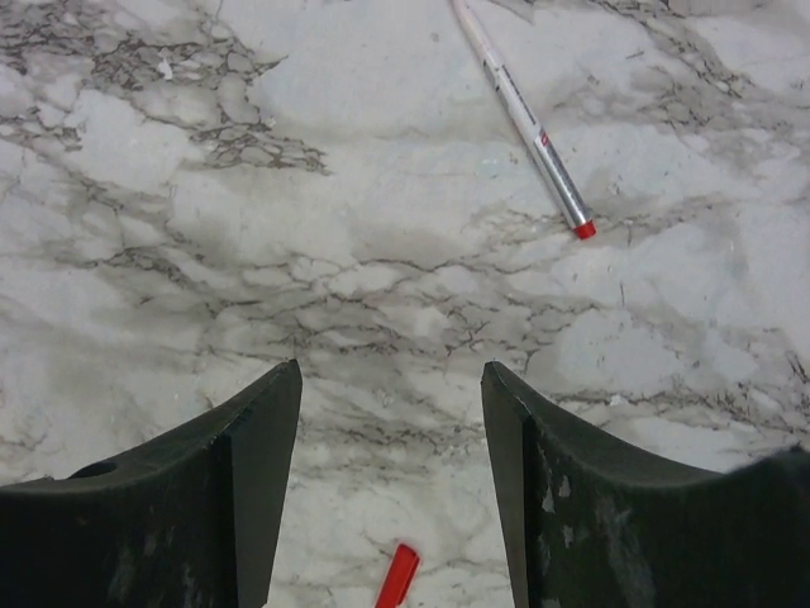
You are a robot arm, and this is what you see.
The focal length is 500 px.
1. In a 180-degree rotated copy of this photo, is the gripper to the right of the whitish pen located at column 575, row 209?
yes
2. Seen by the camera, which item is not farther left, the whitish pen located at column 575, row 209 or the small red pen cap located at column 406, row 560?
the whitish pen
